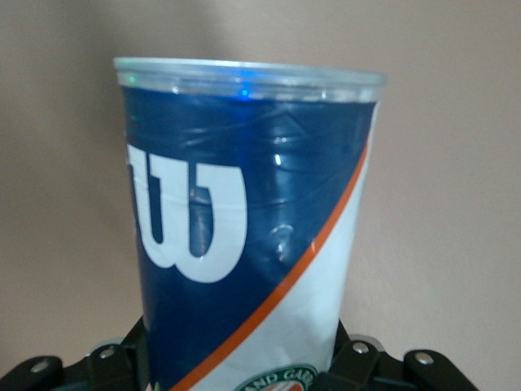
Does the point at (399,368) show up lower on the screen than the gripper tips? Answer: yes
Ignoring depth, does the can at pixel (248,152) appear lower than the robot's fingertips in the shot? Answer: no
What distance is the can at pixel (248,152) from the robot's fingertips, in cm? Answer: 10.3
